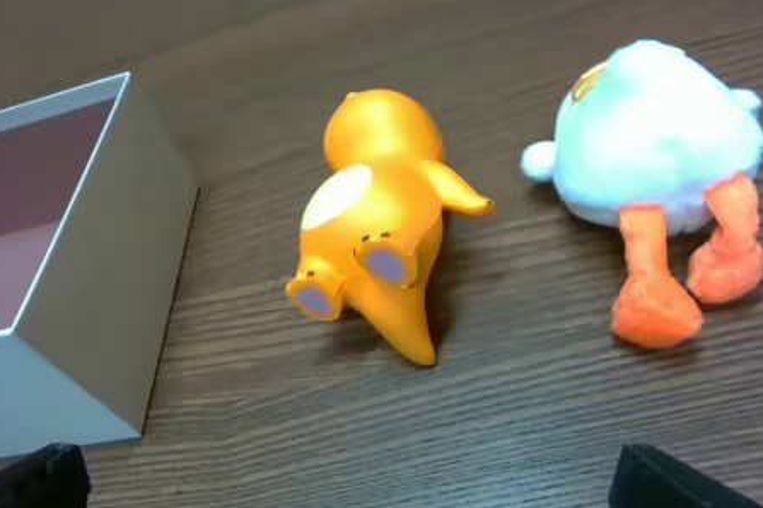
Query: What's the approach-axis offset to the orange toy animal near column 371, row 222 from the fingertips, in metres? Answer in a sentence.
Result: In the pointing direction, the distance still to close between the jaws and the orange toy animal near column 371, row 222 is 0.134 m.
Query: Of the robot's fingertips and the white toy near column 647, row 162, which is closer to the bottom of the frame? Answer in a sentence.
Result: The robot's fingertips are closer to the bottom edge than the white toy near column 647, row 162.
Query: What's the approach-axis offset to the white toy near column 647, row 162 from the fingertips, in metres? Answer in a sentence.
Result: In the pointing direction, the distance still to close between the jaws and the white toy near column 647, row 162 is 0.148 m.
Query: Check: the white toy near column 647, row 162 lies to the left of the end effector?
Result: nope
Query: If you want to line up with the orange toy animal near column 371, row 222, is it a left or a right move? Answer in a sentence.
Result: To bring the tool in line with the orange toy animal near column 371, row 222, nudge it right.
